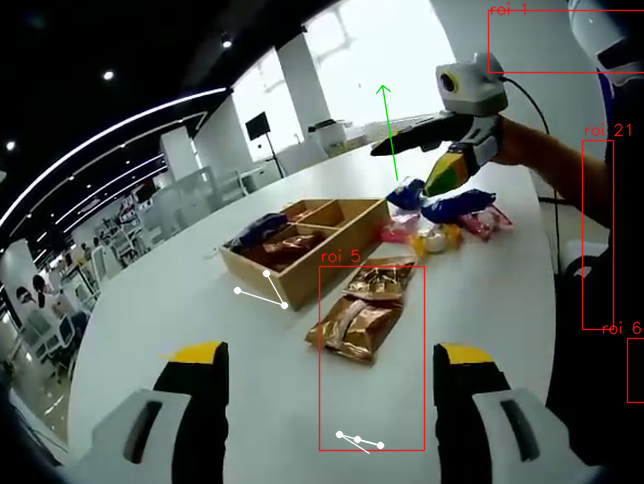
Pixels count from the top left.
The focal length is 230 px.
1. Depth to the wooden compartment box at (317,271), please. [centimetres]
25.1
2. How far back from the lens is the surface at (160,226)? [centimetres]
111.1
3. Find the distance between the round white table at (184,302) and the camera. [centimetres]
32.2
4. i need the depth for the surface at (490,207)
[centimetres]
25.1
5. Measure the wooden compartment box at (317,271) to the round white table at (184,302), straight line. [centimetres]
24.5
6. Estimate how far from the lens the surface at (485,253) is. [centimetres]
21.3
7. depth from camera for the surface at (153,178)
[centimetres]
465.9
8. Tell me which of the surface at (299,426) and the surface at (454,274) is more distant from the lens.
surface at (454,274)
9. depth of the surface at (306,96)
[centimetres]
272.3
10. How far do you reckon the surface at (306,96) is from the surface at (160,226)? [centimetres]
262.4
